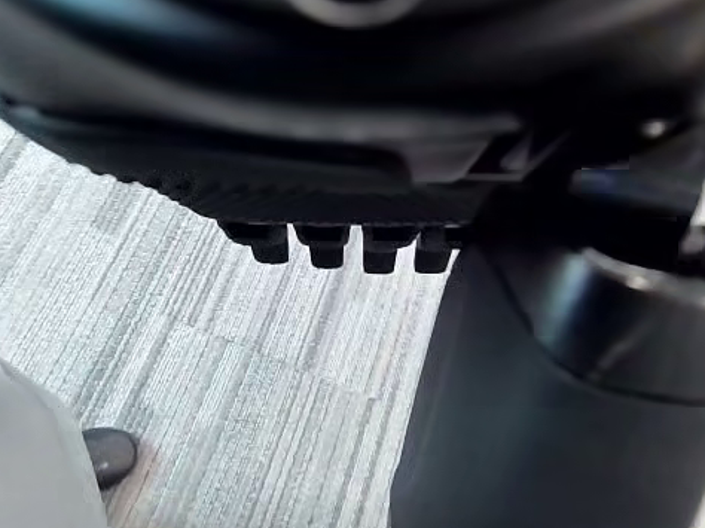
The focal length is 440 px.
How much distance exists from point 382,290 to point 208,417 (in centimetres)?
29.5

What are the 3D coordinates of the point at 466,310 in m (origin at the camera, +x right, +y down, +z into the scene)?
(0.015, 0.006, 0.058)

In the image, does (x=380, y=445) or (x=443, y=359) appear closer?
(x=443, y=359)

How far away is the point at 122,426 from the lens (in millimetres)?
490

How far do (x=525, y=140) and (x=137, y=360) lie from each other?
554mm

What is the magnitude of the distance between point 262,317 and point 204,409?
0.134m

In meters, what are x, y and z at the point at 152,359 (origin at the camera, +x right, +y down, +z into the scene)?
(-0.237, 0.114, 0.522)

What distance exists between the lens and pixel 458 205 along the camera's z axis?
6.1 centimetres

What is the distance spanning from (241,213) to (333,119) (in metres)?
0.032

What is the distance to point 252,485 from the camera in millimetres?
512

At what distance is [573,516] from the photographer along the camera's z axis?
48 mm

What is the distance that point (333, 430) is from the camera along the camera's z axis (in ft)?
1.862

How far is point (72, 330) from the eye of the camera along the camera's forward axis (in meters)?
0.508

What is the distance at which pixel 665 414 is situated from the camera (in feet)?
0.142

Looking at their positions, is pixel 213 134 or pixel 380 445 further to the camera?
pixel 380 445

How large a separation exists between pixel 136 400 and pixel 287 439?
184 mm

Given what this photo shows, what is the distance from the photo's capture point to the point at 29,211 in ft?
1.760

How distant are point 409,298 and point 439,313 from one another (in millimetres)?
610

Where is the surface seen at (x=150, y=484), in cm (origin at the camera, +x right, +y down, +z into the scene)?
(-22.6, 24.7, 47.9)

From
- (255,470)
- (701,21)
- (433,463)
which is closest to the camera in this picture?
(701,21)

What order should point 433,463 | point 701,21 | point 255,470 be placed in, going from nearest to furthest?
point 701,21
point 433,463
point 255,470

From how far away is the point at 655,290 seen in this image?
0.041 meters
